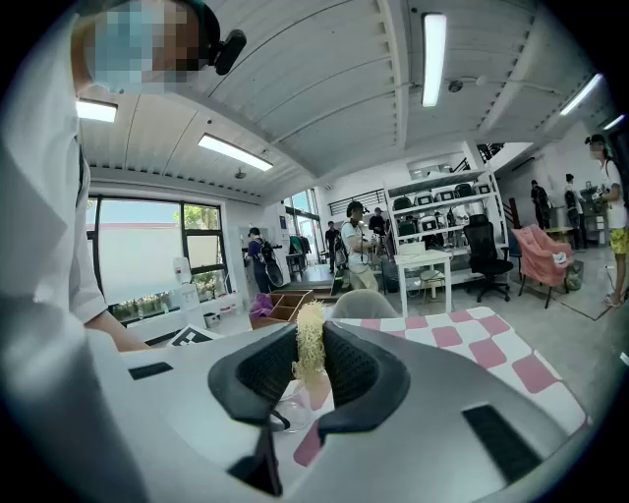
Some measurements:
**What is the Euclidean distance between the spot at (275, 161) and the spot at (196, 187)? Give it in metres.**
1.776

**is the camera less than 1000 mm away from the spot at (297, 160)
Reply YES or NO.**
NO

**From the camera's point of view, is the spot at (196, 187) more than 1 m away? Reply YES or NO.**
YES

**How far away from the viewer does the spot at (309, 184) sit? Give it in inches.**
134.1

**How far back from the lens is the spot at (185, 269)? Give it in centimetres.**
208.9

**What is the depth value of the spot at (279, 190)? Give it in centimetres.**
382.1

